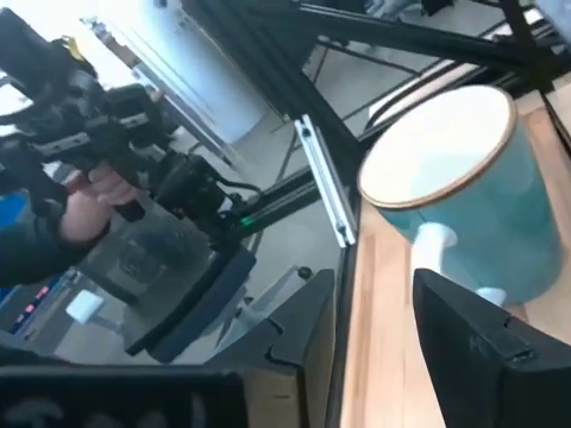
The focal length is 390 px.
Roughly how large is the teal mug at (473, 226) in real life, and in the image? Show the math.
True size ≈ 13.8 cm
Opposite edges: (418, 106), (509, 303)
Size in the image = √((509 - 418)² + (303 - 106)²) = 217 px
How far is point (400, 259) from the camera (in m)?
0.345
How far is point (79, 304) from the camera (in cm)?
127.2
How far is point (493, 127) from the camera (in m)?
0.190
